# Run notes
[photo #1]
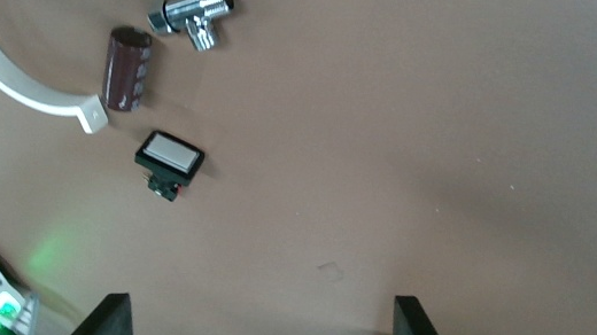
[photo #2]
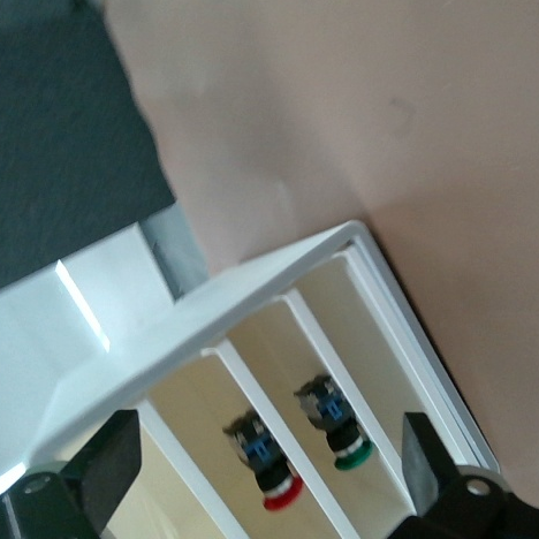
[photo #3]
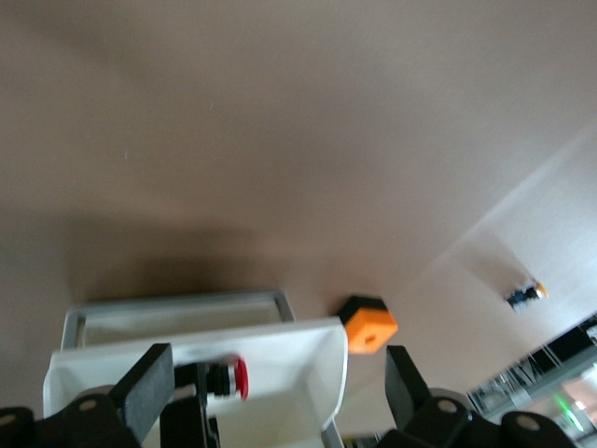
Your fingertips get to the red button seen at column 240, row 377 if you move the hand 0.048 metres to the left, 0.098 metres down and 0.176 metres forward.
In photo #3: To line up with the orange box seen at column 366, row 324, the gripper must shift right.
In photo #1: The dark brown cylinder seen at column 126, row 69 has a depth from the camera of 0.329 metres.
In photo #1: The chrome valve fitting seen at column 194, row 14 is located 0.210 metres from the end effector's fingertips.
